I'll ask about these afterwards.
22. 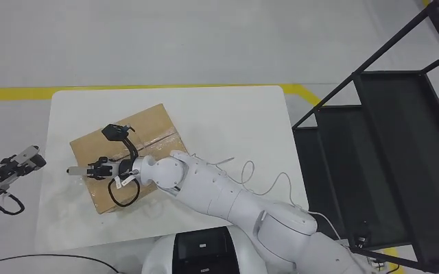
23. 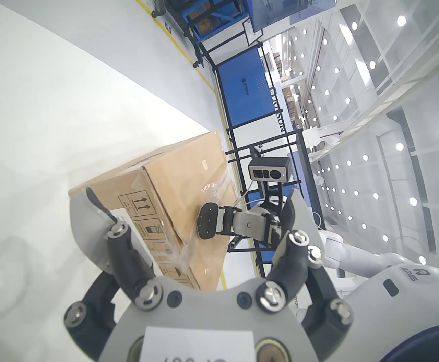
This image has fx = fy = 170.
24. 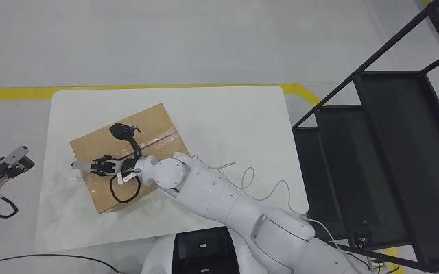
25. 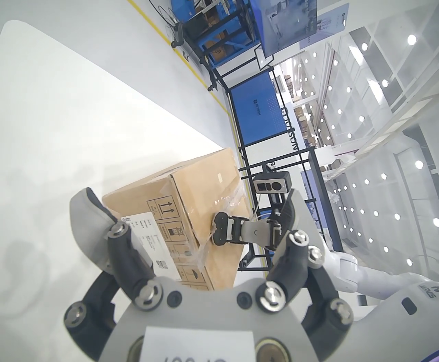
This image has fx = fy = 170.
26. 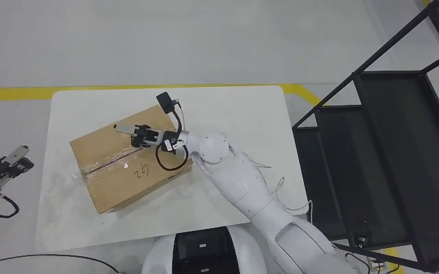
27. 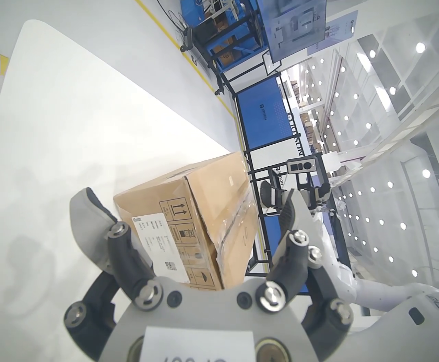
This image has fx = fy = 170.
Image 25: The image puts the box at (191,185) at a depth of 0.8 ft.
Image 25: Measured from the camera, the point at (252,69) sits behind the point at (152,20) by 5.1 ft.
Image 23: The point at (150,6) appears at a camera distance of 5.9 ft.
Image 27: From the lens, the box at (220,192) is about 1.0 ft away.
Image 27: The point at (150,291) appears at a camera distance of 0.2 ft.
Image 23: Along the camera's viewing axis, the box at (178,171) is 0.8 ft out.
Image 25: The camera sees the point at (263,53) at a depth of 8.4 ft.
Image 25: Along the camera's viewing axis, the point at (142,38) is 5.1 ft out.
